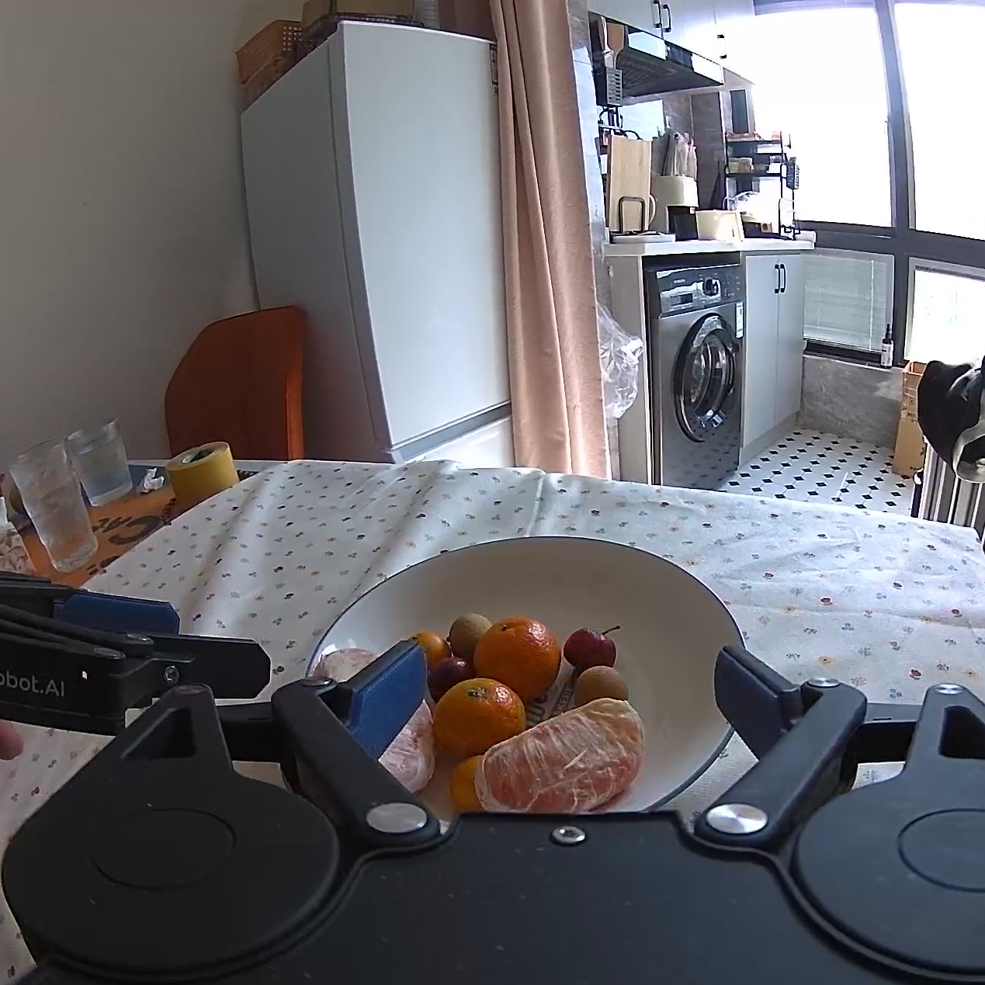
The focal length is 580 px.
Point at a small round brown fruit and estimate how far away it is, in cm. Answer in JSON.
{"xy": [600, 681], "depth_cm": 25.4}
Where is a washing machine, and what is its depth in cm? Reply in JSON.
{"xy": [695, 303], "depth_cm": 171.9}
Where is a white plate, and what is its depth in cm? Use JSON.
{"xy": [570, 583], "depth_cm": 33.0}
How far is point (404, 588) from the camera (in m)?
0.320
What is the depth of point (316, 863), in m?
0.046
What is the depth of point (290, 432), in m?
1.027
